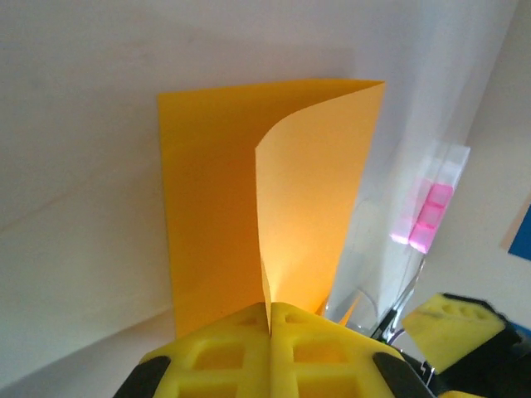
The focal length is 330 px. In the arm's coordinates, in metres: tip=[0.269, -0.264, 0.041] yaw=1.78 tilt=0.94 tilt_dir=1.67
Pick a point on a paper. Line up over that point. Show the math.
Paper: pixel (264, 159)
Spot straight below the gripper: (212, 284)
Gap right in the picture: about 0.026 m
Gap up in the picture: about 0.035 m
Picture right, in the arm's axes = (cos(yaw), sin(yaw)) = (cos(1.78), sin(1.78)) = (-0.208, 0.978)
Picture up, in the arm's axes = (-sin(yaw), cos(yaw)) = (-0.978, -0.208)
Move = gap right * picture right + gap up * picture up = 0.026 * (-0.208, 0.978) + 0.035 * (-0.978, -0.208) = (-0.040, 0.018) m
Goal = tip + move = (0.269, -0.264) + (-0.040, 0.018) = (0.229, -0.246) m
Distance to move = sqrt((-0.040)^2 + 0.018^2) = 0.044 m
Lined up before moving (within 0.02 m)? 0.044 >= 0.02, so no
